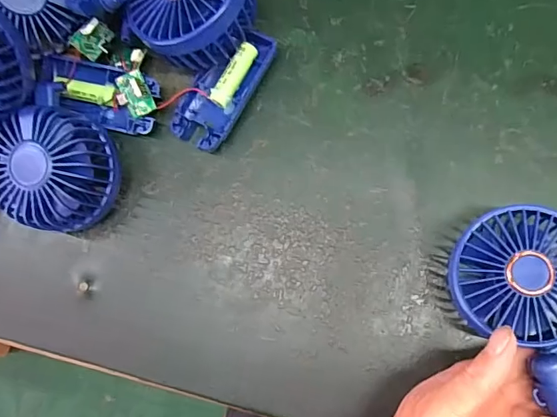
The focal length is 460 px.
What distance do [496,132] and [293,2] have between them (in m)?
0.18

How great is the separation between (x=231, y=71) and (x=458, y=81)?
0.546ft

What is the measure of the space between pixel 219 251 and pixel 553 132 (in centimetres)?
25.5

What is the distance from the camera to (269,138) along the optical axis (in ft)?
1.16

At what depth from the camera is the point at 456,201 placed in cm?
32.8

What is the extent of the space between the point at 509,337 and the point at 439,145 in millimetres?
150

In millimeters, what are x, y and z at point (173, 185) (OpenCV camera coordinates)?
(-80, -16, 358)

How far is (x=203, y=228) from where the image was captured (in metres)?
0.35

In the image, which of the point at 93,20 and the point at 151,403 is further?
the point at 151,403

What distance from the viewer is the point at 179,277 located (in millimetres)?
340

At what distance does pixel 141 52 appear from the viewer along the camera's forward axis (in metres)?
0.36

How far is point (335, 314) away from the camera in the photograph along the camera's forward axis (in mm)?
325

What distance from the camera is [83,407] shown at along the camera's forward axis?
40.61 inches

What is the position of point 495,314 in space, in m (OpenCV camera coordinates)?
(0.132, 0.065, 0.268)

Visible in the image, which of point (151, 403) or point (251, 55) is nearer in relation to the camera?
point (251, 55)

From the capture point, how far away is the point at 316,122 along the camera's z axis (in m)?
0.35

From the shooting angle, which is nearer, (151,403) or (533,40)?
(533,40)

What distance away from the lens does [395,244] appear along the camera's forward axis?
1.069 feet

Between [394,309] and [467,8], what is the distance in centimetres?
22.8

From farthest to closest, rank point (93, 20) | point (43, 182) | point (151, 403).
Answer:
point (151, 403) > point (93, 20) > point (43, 182)

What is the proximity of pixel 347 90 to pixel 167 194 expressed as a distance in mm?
156

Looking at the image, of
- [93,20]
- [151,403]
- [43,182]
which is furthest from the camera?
[151,403]

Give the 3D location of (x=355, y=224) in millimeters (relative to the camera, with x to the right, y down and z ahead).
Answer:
(57, 13, 333)
